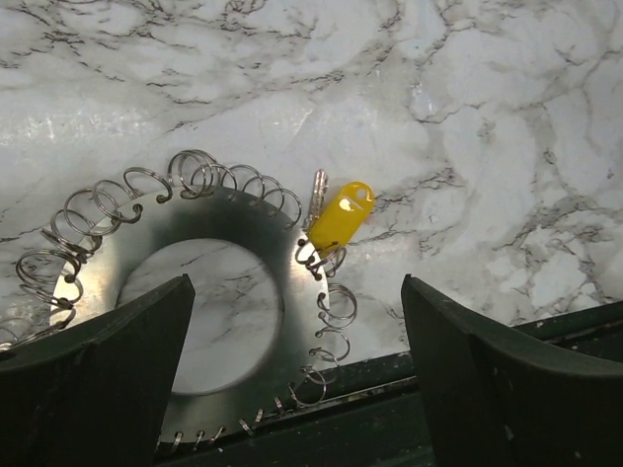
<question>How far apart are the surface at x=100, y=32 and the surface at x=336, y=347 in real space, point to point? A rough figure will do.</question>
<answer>0.20 metres</answer>
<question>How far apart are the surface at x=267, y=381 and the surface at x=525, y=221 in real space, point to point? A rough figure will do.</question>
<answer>0.21 metres</answer>
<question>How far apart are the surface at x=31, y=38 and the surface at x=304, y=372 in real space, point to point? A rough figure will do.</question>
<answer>0.21 metres</answer>
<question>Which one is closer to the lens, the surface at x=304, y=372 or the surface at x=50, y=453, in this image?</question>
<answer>The surface at x=50, y=453</answer>
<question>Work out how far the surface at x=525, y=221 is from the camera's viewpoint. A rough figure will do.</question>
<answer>0.28 metres</answer>
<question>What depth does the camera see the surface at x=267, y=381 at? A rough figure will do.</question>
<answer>0.22 metres</answer>
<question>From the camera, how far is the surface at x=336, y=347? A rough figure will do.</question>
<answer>0.23 metres</answer>
